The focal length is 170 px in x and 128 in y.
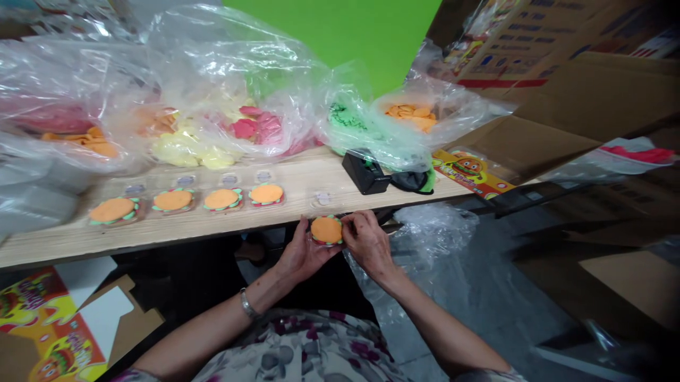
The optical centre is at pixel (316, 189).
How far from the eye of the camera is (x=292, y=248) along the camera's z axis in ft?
0.89

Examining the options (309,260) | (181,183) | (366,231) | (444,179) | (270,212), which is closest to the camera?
(366,231)

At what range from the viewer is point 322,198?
0.35 meters

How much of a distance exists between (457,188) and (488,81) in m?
0.61

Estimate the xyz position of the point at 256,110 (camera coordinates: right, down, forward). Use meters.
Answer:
(-0.179, -0.314, 0.494)

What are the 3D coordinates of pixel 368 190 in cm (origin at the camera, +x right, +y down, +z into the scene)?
(12.0, 0.2, 37.5)

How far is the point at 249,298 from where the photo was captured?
9.56 inches

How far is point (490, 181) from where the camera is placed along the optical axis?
15.12 inches

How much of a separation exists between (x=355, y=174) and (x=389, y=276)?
27.6 centimetres

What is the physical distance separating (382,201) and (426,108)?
1.930ft

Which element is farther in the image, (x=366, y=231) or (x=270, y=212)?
(x=270, y=212)

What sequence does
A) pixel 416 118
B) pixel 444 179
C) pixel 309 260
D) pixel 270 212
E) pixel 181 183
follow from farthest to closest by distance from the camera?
pixel 416 118
pixel 444 179
pixel 181 183
pixel 270 212
pixel 309 260

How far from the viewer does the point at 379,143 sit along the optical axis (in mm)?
486

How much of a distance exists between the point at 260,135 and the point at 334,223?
412mm

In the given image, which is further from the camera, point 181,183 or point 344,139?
point 344,139

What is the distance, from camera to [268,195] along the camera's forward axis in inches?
13.00

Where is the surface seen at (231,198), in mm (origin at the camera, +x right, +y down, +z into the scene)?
(-166, 22, 326)

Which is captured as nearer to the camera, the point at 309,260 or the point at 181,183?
the point at 309,260

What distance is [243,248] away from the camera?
0.80m

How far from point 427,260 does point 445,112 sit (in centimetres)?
89.9

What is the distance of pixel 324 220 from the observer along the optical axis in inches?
11.78

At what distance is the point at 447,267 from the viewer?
0.96 metres

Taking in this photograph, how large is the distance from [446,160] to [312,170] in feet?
1.19
